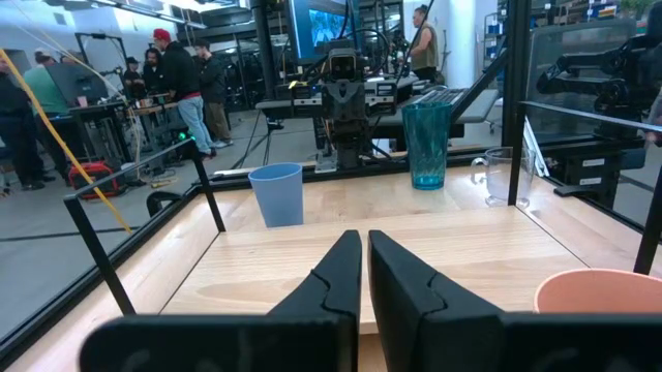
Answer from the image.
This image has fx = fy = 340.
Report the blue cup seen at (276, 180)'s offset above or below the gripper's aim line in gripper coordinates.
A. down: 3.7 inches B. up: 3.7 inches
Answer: A.
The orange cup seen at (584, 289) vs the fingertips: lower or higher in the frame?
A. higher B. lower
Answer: B.
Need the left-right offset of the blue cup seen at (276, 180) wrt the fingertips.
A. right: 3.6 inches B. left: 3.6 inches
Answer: B.
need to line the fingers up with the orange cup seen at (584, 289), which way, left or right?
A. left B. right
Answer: B.
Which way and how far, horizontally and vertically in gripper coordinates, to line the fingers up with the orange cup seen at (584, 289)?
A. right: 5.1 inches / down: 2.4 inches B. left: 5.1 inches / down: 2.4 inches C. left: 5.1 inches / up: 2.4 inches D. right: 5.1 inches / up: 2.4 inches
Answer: A.
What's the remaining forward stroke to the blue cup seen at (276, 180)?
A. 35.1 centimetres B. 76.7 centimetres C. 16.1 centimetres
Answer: A.
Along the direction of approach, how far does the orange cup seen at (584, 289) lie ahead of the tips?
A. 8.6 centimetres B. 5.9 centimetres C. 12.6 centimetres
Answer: B.
